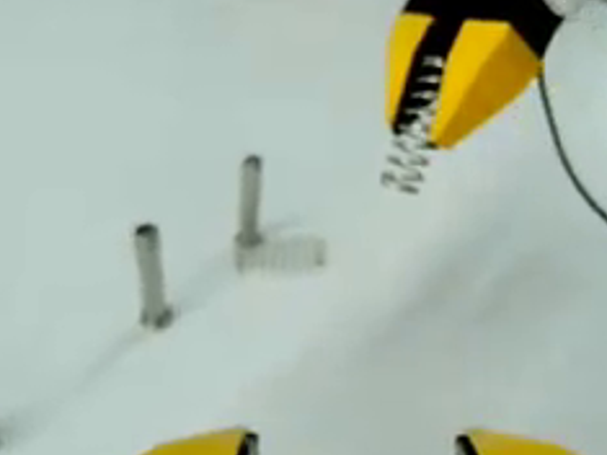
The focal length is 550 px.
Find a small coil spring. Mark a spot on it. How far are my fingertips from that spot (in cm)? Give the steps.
Where the fingertips would meet: pixel (363, 434), depth ~ 11.6 cm
Small coil spring: pixel (409, 151), depth ~ 20.3 cm
Forward = object depth - fingertip depth = 20.3 - 11.6 = 8.7 cm
Right of the fingertips ~ 1.9 cm
Down from the fingertips ~ -6.8 cm
Total distance = sqrt(forward**2 + right**2 + down**2) = sqrt(8.7**2 + 1.9**2 + (-6.8)**2) = 11.2 cm
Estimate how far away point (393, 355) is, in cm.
26.5
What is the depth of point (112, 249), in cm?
29.6
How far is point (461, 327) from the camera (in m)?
0.289
